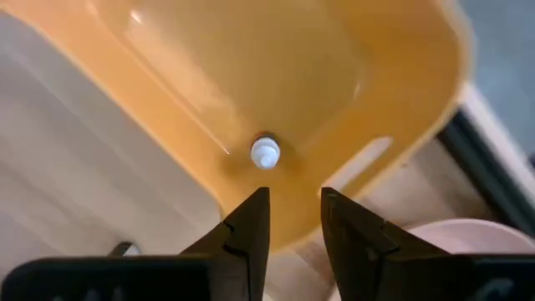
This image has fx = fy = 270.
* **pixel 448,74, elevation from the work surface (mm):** 55
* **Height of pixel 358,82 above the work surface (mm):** 0
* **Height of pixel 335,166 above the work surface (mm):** 18
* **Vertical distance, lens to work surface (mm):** 200
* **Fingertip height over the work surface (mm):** 96
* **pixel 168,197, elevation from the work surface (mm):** 0
